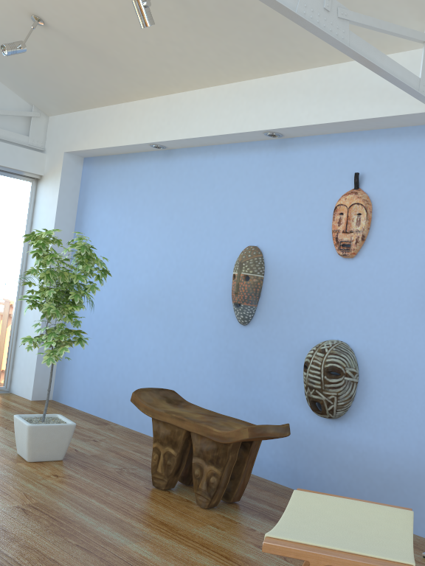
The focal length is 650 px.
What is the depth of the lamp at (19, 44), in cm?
453.2
